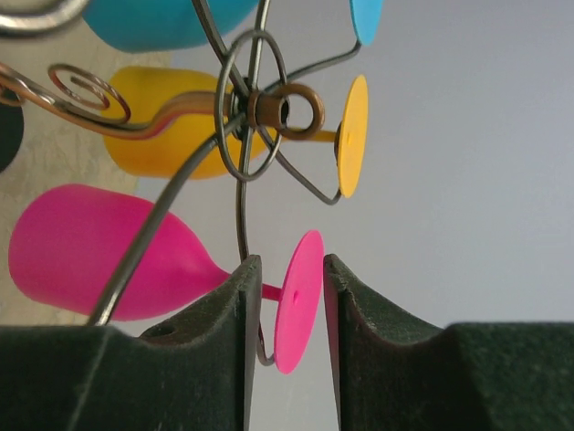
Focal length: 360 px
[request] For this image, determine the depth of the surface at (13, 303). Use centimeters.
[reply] I'd say 38.6 cm.
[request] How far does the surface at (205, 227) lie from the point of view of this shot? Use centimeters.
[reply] Somewhere near 50.9 cm.
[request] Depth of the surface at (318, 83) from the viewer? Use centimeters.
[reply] 49.3 cm.
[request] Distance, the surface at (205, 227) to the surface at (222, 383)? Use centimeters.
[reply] The distance is about 45.3 cm.
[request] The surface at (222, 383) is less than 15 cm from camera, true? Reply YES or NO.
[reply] YES.
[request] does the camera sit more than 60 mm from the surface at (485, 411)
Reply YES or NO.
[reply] NO.
